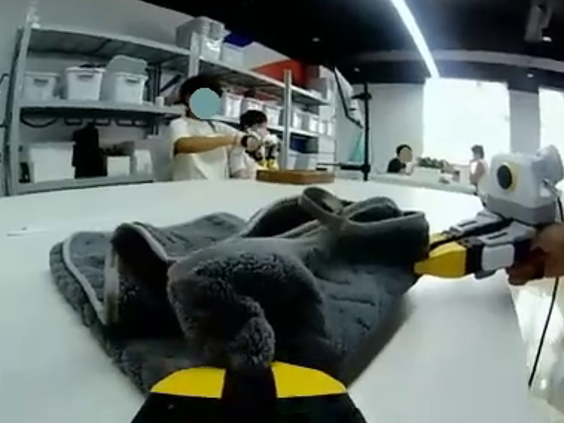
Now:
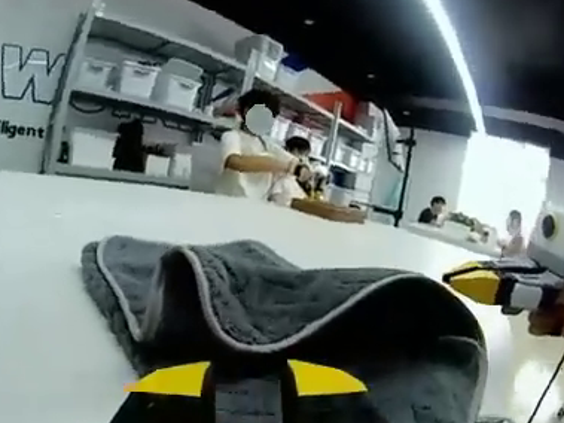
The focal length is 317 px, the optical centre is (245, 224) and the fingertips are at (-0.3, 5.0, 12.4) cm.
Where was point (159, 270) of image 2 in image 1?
[111, 249]
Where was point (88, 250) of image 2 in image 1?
[55, 252]
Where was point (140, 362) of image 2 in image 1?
[112, 347]
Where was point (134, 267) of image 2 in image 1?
[99, 258]
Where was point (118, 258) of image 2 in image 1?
[85, 254]
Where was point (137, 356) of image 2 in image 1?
[108, 341]
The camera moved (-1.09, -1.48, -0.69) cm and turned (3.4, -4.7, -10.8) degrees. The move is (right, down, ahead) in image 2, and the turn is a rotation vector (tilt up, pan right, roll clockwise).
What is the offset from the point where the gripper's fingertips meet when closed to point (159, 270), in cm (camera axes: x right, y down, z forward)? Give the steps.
Same point in image 1: (111, 249)
Lens distortion: small
Without the rotation = (111, 249) rotated by (-3.4, 4.7, 10.8) degrees = (136, 244)
Shift in y = 244 - 270 = -26 px
Pixels from centre = 244 - 224 = 20 px
Depth = (focal length · move down - pixels from centre · move ahead) / shift = (317 · (-1.48) - 20 · (-0.69)) / (-26) = (-469.16 - (-13.8)) / (-26) = -455.36 / (-26) = 17.5 cm
Right of the camera ≈ -4.9 cm
Down from the camera ≈ 2.6 cm
Offset = (right, down, depth) - fingertips = (-4.9, 2.6, 17.5) - (-0.3, 5.0, 12.4) = (-4.6, -2.4, 5.1) cm
Would the fingertips close on that exact spot? no
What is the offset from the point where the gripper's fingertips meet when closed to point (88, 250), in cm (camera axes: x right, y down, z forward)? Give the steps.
Same point in image 1: (55, 252)
Lens distortion: too large to triangulate
Estimated depth ≈ 28.5 cm
Right of the camera ≈ -15.5 cm
Down from the camera ≈ 2.6 cm
Offset = (right, down, depth) - fingertips = (-15.5, 2.6, 28.5) - (-0.3, 5.0, 12.4) = (-15.2, -2.4, 16.1) cm
Would the fingertips close on that exact spot? no
